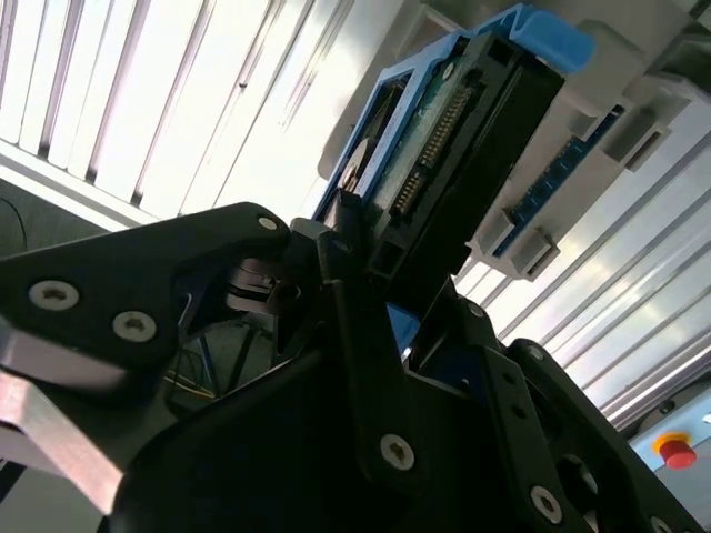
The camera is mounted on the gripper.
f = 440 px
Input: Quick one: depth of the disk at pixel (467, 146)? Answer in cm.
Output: Depth: 10.8 cm.
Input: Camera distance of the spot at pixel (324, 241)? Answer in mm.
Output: It's 115 mm away.
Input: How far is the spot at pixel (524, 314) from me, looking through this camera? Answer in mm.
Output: I'd say 426 mm.
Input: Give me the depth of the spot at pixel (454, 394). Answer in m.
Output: Its depth is about 0.092 m.
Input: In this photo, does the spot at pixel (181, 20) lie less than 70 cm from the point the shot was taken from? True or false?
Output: True.
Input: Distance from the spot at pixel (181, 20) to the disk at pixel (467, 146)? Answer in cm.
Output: Around 28.4 cm.
